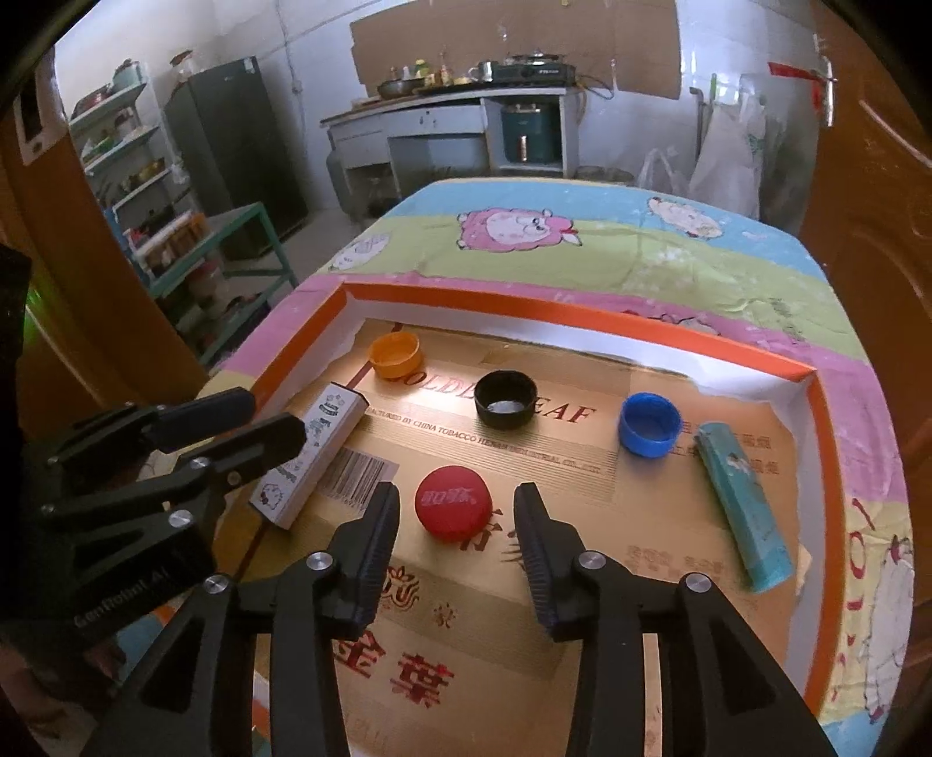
**Estimate how far from the lens the red cap @ x=452, y=503 is. Report lengths in cm.**
13.2 cm.

**How far is the teal lighter from me, looking through this camera, in cm?**
10.8 cm.

**How far away does the orange cap @ x=394, y=353 sit from the point where this was shot, in cm?**
20.6 cm.

